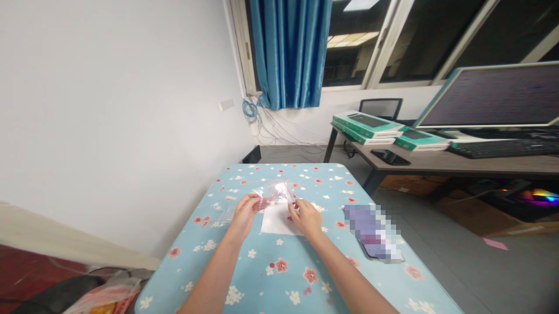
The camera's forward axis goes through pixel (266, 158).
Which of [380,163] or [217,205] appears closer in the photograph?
[217,205]

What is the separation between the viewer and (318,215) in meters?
0.37

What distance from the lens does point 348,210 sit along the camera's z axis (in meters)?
0.43

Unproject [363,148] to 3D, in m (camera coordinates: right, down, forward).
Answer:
(0.494, -0.067, 0.710)

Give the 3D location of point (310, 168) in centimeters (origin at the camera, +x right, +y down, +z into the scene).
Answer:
(20.8, 6.5, 66.6)

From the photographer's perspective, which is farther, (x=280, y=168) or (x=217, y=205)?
(x=280, y=168)

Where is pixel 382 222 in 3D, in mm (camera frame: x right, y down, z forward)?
(324, 239, 390)

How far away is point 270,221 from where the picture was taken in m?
0.42

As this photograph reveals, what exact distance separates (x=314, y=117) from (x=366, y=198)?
181.7cm

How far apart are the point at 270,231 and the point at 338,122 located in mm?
1050

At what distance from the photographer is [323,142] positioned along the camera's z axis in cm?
226.3

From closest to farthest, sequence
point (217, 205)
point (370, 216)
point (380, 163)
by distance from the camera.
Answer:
1. point (370, 216)
2. point (217, 205)
3. point (380, 163)

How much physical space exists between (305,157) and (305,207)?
1.71m

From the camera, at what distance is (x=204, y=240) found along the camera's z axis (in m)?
0.38

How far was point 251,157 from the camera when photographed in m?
1.50

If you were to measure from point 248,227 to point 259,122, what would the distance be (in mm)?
1968

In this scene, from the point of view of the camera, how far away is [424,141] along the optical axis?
0.65m

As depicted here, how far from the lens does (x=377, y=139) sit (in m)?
0.71

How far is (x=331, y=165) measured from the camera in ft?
2.21

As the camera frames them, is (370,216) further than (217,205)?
No

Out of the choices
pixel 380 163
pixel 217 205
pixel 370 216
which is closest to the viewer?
pixel 370 216

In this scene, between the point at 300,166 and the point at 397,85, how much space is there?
228.3 centimetres

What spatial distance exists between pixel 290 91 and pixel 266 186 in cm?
165.8
